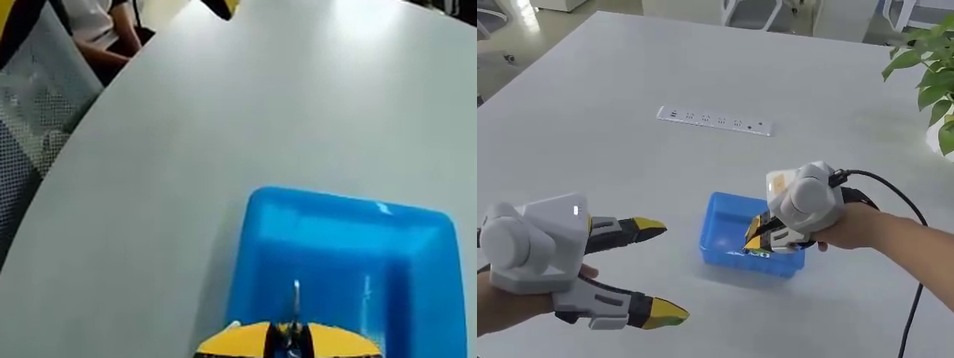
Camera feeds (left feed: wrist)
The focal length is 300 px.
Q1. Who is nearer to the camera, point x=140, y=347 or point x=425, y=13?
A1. point x=140, y=347

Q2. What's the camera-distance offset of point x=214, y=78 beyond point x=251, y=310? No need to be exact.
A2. roughly 147 millimeters

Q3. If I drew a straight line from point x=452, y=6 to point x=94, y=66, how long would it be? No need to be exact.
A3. roughly 2305 millimeters

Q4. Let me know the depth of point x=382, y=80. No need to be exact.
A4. roughly 318 millimeters

